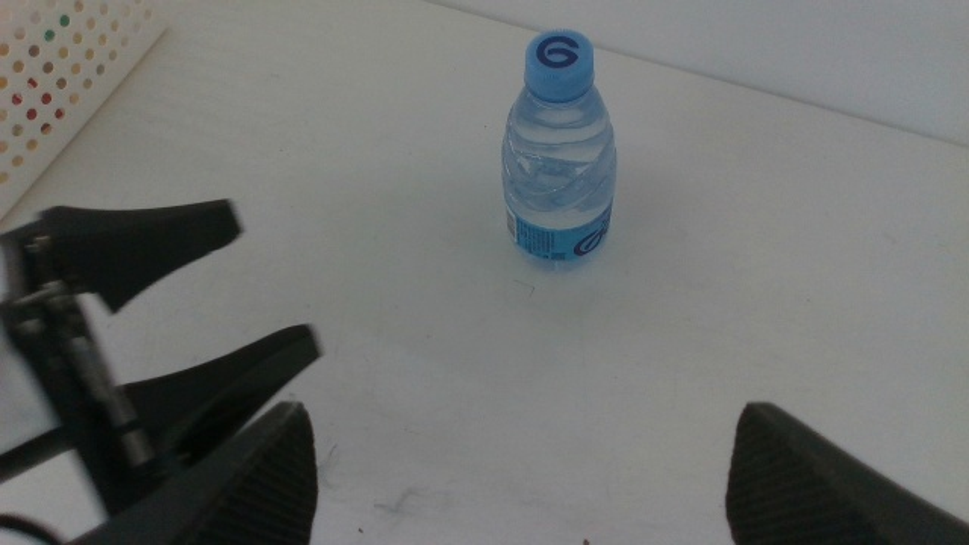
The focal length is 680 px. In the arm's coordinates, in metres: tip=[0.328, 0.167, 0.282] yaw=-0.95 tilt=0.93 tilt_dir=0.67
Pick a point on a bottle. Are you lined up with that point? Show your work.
Bottle: at (560, 159)
Going straight down, the gripper lands: below the picture
Error right in the picture ≈ 0.025 m
Error up in the picture ≈ 0.207 m
Picture right, in the arm's axes = (cos(yaw), sin(yaw)) = (cos(-0.95), sin(-0.95)) = (0.582, -0.813)
Picture up, in the arm's axes = (-sin(yaw), cos(yaw)) = (0.813, 0.582)
Move = error right × picture right + error up × picture up = 0.025 × (0.582, -0.813) + 0.207 × (0.813, 0.582) = (0.183, 0.100) m
Target = tip + move = (0.328, 0.167) + (0.183, 0.100) = (0.511, 0.267) m
Distance to move = √(0.183² + 0.100²) = 0.209 m
Lined up (within 0.02 m)? 0.209 ≥ 0.02, so no
